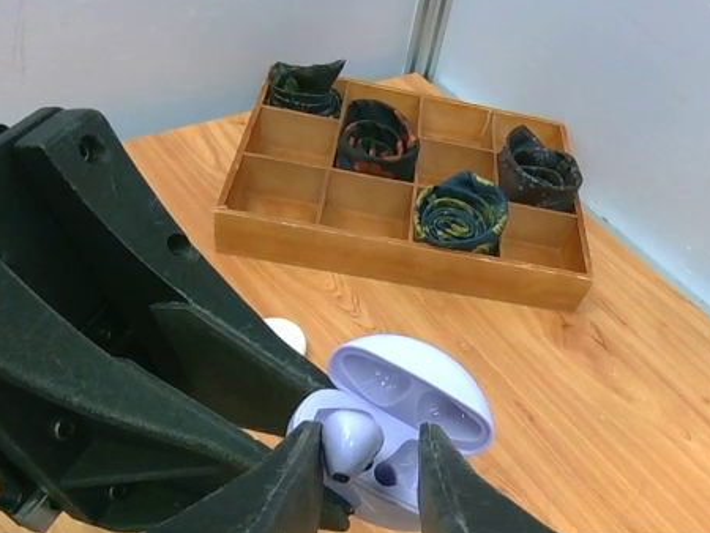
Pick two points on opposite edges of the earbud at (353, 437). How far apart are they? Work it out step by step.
Actual size ≈ 1.6 cm
Endpoints: (353, 410), (353, 475)
Size in pixels = 475 − 410 = 65 px
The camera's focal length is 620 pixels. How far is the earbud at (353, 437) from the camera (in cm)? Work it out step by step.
Distance = focal length × actual size ÷ size in pixels = 620 × 1.6 ÷ 65 = 15.3 cm
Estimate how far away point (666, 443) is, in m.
0.524
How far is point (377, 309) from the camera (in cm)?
55.6
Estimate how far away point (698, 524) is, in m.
0.481
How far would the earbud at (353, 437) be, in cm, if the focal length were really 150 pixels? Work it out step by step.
Distance = focal length × actual size ÷ size in pixels = 150 × 1.6 ÷ 65 = 3.7 cm
